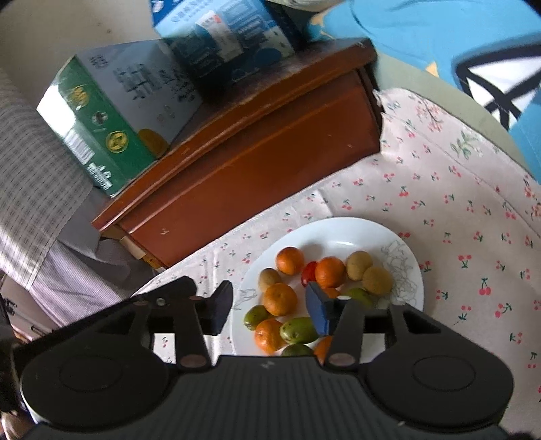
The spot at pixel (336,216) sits 31.1 centimeters from the camera.
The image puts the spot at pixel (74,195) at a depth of 50.9 centimeters.
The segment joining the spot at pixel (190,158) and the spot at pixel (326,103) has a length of 18.7 centimeters.
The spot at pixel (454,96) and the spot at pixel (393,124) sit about 13.4 centimeters from each other.
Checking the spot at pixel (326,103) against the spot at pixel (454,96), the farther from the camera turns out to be the spot at pixel (326,103).
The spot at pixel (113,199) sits 32.7 centimeters from the camera.
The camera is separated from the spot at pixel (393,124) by 28.1 centimeters.
